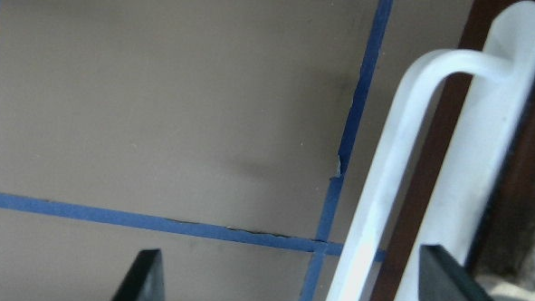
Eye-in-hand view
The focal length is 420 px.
<question>Need to know: does aligning with the handle at column 391, row 184 require a leftward move of the jaws? Answer in JSON.</question>
<answer>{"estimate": false}</answer>
<question>How much distance separates the camera from the handle at column 391, row 184 in millimeters? Answer in JSON.</question>
<answer>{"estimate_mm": 144}</answer>
<question>Vertically, in the gripper's view, how far is the handle at column 391, row 184 from the jaws' center line in millimeters? Answer in JSON. Positive means down.</question>
<answer>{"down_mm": -32}</answer>
